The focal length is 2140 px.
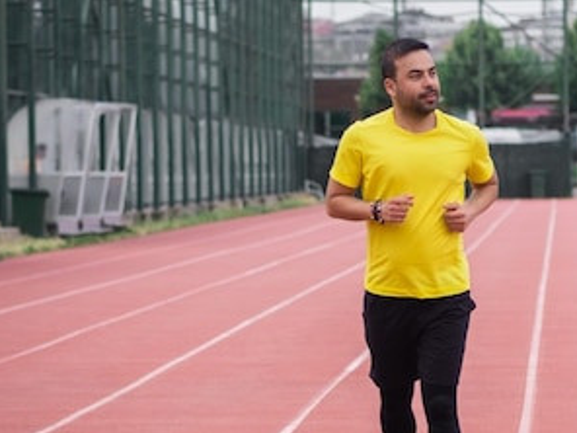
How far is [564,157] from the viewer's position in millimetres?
72818

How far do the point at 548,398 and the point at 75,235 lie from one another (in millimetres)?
26374

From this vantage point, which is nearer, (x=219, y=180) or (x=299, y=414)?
(x=299, y=414)

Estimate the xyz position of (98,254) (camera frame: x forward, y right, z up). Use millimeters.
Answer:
(34176, -3006, -604)

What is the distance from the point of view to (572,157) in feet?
246

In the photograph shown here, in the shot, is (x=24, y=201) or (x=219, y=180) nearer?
(x=24, y=201)

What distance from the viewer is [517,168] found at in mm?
72269

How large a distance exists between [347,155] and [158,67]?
44.1 metres

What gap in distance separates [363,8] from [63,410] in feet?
214

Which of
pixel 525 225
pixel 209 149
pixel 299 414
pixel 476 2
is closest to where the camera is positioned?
pixel 299 414

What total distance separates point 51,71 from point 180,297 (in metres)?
18.8

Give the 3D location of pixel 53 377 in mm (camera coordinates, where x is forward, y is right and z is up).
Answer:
(14761, -1606, -1102)

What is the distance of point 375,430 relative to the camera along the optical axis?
38.5ft

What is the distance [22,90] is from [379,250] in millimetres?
31984

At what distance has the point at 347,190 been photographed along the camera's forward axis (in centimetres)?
797

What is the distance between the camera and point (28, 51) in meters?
39.2

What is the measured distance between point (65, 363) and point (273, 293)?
8.16 m

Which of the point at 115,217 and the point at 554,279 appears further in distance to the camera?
the point at 115,217

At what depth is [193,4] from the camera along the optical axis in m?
57.5

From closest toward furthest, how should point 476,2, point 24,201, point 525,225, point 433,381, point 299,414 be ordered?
point 433,381
point 299,414
point 24,201
point 525,225
point 476,2

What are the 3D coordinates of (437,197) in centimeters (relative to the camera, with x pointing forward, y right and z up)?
(779, 54, 7)

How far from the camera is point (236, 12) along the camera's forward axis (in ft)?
213

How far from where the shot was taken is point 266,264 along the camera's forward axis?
30742mm
